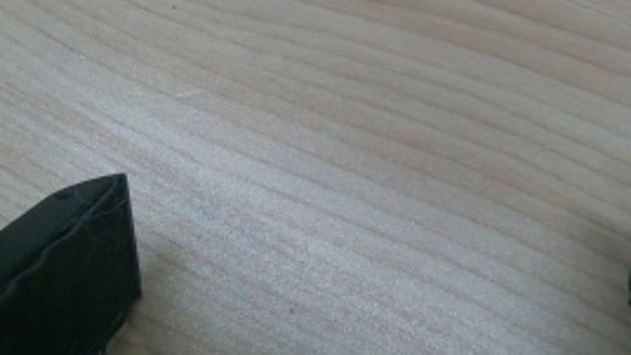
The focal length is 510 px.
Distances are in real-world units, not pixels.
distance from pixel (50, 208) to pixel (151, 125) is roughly 4.4 cm
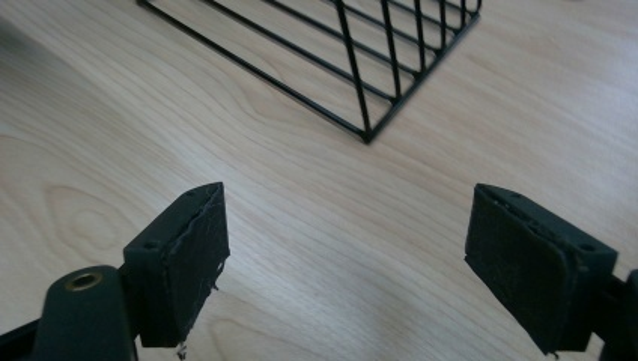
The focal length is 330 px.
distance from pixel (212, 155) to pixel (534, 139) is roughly 18.0 cm
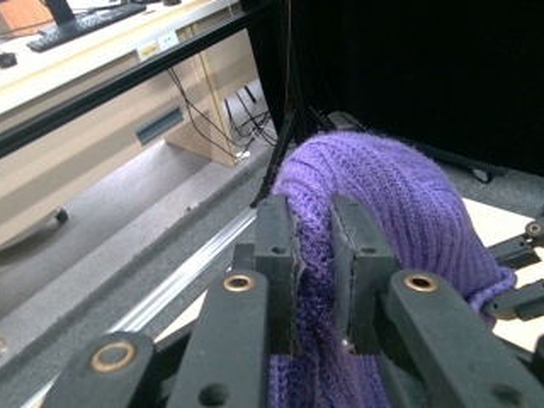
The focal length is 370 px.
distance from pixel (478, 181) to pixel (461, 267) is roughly 145.1 cm
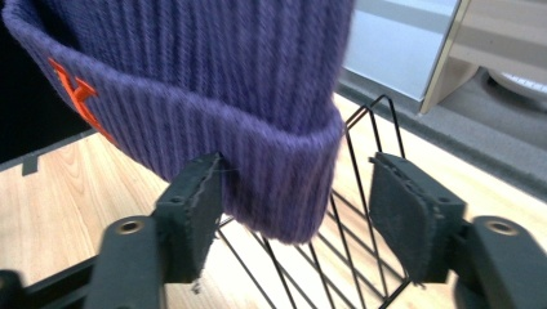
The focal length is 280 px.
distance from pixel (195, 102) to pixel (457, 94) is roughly 178.3 cm
